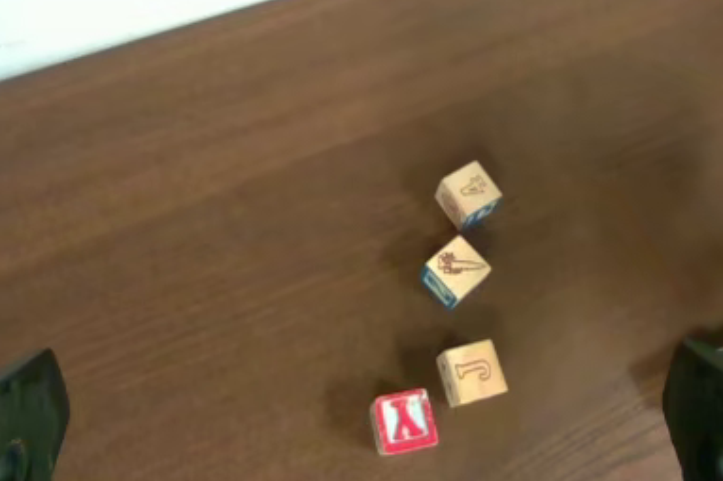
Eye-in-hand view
Measured from the camera, the red-marked cube is 0.339 m away.
From the image, the width of the red-marked cube is estimated at 0.032 m.
